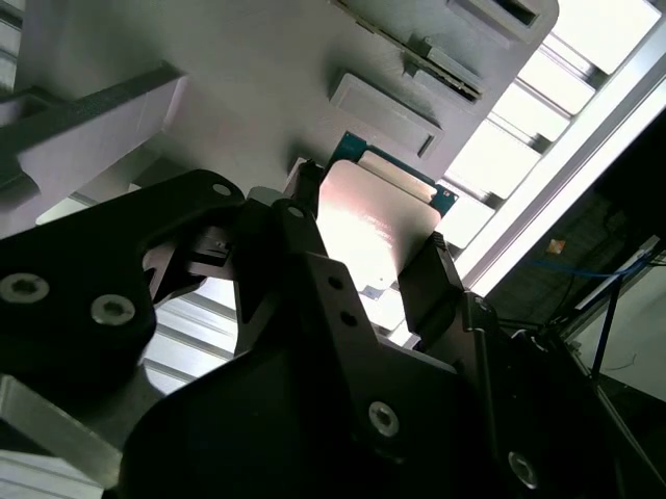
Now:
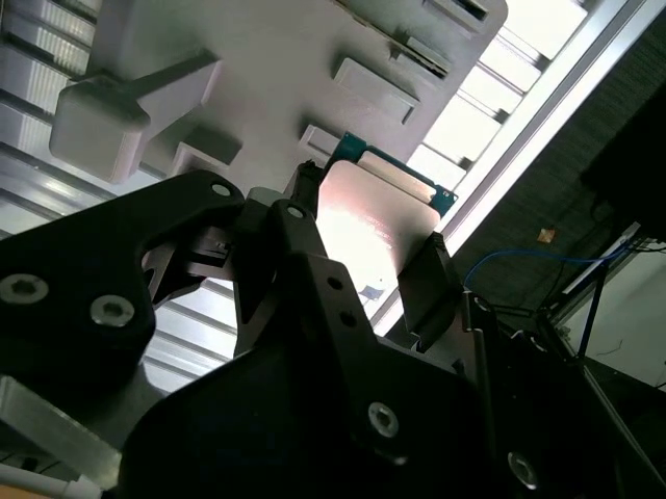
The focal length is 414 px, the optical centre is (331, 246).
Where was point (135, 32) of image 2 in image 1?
[74, 40]
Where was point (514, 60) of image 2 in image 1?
[561, 75]
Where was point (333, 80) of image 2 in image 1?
[330, 101]
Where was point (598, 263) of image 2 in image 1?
[613, 278]
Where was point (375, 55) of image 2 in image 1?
[384, 70]
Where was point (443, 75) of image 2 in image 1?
[475, 97]
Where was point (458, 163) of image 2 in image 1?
[483, 199]
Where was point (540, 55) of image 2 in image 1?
[595, 69]
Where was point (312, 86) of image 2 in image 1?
[304, 109]
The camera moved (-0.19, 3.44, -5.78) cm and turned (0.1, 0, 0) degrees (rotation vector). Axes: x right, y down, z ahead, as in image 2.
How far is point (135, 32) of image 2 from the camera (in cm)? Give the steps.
Match in image 1: (74, 40)
Lens distortion: small
With the camera's turn undone = (74, 40) rotated by (-0.1, 0, 0) degrees = (74, 41)
Parallax in x = 74 - 135 = -61 px
Pixels from centre = 74 - 331 = -257 px
Depth = (focal length * move right - pixels from centre * move ahead) / parallax = (414 * (-0.19) - (-257) * (-5.78)) / (-61) = (-78.66 - 1485.46) / (-61) = -1564.12 / (-61) = 25.6 cm
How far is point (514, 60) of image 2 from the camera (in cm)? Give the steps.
Match in image 1: (561, 75)
Lens distortion: small
With the camera's turn undone = (561, 75) rotated by (-0.1, 0, 0) degrees = (561, 76)
Parallax in x = 561 - 514 = 47 px
Pixels from centre = 561 - 331 = 230 px
Depth = (focal length * move right - pixels from centre * move ahead) / parallax = (414 * (-0.19) - 230 * (-5.78)) / 47 = (-78.66 - (-1329.4)) / 47 = 1250.74 / 47 = 26.6 cm
